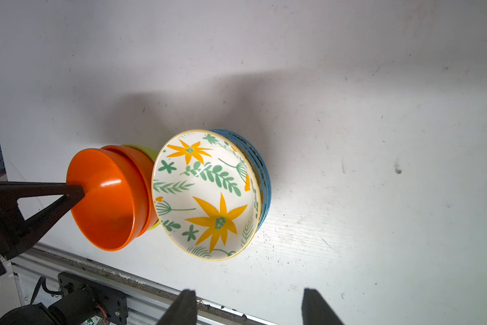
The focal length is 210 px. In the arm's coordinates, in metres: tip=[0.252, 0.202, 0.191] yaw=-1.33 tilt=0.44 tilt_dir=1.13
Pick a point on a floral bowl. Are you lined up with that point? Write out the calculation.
Floral bowl: at (208, 194)
Spot straight below the gripper: (297, 199)
Gap right in the image ≈ -0.101 m
Gap up in the image ≈ 0.007 m
Image right, in the arm's axes = (cos(yaw), sin(yaw)) = (cos(-1.33), sin(-1.33)) = (0.238, -0.971)
Image up, in the arm's axes = (-sin(yaw), cos(yaw)) = (0.971, 0.238)
Move = gap right × image right + gap up × image up = -0.101 × (0.238, -0.971) + 0.007 × (0.971, 0.238) = (-0.017, 0.100) m
New position = tip + move = (0.252, 0.202) + (-0.017, 0.100) = (0.235, 0.302) m
Length of the move = √((-0.017)² + 0.100²) = 0.101 m
Lined up (within 0.02 m)? 0.101 ≥ 0.02, so no
